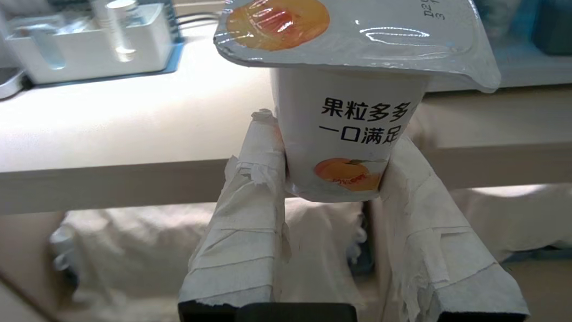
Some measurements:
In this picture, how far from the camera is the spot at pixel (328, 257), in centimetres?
82.1 cm
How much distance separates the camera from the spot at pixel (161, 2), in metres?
0.795 m
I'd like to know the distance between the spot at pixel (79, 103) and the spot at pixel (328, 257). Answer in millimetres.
613 mm
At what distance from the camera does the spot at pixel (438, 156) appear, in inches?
20.3 in
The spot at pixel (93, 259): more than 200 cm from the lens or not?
no
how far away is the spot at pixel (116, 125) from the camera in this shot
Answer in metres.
0.619 m
